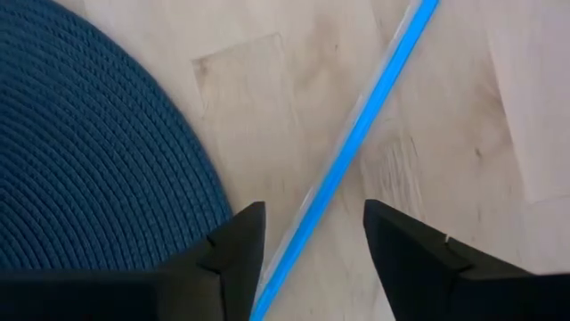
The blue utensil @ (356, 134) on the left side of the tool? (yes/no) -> No
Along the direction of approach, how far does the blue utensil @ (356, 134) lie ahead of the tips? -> 3.9 centimetres
